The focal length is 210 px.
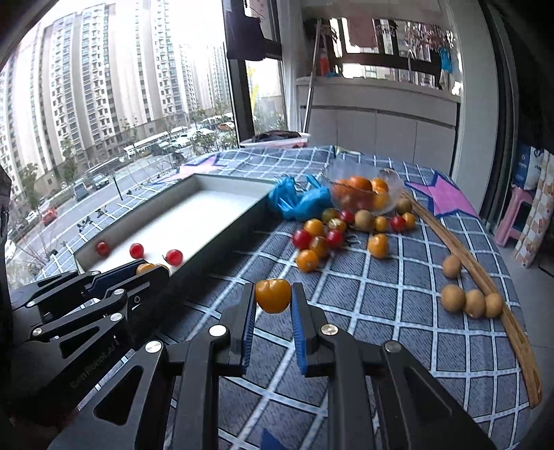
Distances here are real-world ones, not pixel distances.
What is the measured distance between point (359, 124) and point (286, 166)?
1.107 meters

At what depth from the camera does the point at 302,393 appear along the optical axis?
0.116m

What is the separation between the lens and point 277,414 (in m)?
0.104

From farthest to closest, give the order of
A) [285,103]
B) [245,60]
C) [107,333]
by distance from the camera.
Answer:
[285,103] > [245,60] > [107,333]

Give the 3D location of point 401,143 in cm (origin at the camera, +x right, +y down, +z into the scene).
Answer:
(86.3, -62.1, 112.7)

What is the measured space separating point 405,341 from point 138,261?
22.6 cm

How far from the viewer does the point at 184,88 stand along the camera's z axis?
4.280 feet

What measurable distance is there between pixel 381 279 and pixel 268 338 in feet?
0.401

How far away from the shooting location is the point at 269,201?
0.281 metres

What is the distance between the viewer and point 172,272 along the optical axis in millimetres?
176

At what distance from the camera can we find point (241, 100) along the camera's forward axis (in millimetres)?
1085

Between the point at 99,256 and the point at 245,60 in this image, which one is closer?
the point at 99,256

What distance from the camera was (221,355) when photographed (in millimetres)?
69

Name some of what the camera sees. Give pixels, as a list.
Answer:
- wooden strip [512, 324]

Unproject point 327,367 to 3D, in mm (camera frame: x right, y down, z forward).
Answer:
(20, 48, 65)

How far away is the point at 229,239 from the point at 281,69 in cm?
173.3

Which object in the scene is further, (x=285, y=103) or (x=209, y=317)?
(x=285, y=103)

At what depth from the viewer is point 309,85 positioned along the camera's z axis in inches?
47.06
